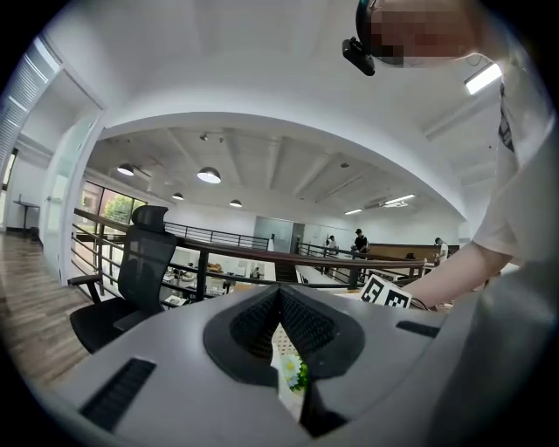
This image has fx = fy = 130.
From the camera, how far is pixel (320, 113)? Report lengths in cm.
115.8 centimetres.
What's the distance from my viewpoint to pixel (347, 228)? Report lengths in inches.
265.8 inches.
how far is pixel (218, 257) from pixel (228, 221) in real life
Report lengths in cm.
203.4 centimetres.
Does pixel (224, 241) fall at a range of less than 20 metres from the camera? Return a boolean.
True
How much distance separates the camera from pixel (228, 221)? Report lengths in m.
6.598 metres.
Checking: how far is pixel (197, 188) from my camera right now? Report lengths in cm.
625.3 centimetres.
